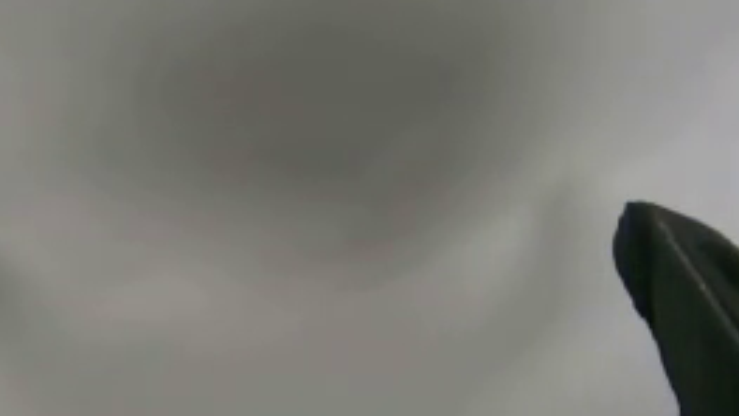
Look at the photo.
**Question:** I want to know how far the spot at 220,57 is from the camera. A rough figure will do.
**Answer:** 13 centimeters

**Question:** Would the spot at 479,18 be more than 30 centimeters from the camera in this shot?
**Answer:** no

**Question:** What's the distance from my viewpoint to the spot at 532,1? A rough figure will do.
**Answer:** 14 centimeters

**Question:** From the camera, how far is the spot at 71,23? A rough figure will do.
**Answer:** 11 centimeters

